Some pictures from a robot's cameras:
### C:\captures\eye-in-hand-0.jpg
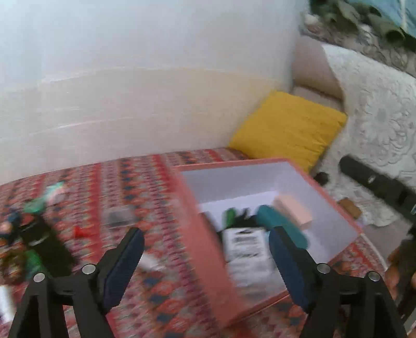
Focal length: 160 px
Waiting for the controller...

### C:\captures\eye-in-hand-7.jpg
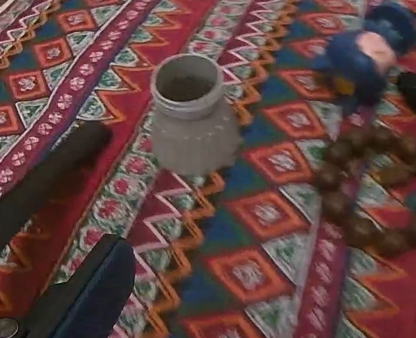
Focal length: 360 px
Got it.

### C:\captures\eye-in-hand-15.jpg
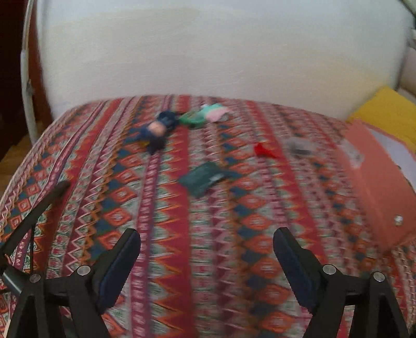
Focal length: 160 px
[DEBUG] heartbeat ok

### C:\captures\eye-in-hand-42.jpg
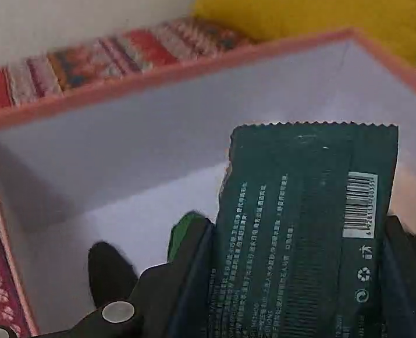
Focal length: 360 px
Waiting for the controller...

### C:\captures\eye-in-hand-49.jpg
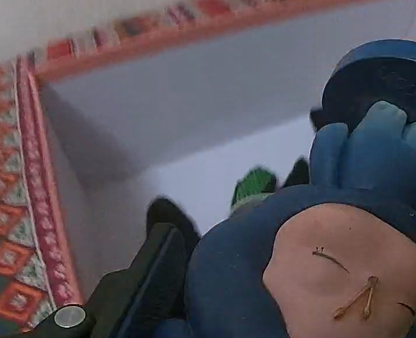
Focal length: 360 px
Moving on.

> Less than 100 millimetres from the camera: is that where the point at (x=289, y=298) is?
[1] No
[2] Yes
[2]
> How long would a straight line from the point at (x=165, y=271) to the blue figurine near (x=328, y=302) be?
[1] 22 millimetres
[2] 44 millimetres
[2]
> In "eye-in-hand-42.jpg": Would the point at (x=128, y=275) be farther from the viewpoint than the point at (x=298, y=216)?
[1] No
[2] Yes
[2]
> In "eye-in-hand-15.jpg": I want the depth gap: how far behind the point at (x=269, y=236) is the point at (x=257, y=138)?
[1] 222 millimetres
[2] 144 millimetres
[2]
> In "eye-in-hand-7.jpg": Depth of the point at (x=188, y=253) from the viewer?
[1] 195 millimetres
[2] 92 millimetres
[1]
